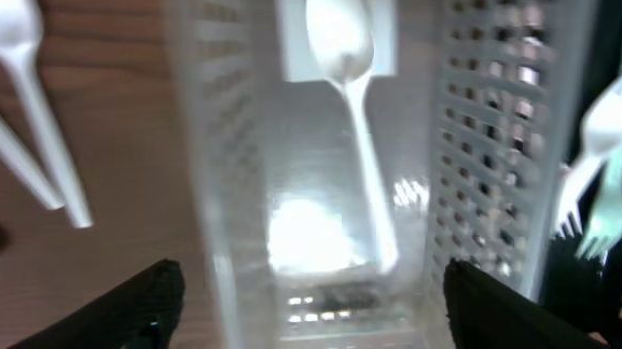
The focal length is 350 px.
Question: Check whether the white plastic fork at x=617, y=113 sits less than 40 cm away from the jaw tips. (yes/no)
Answer: Yes.

Question: How distant is the spoon at x=340, y=31 from the gripper fingertips in cm?
Answer: 13.6

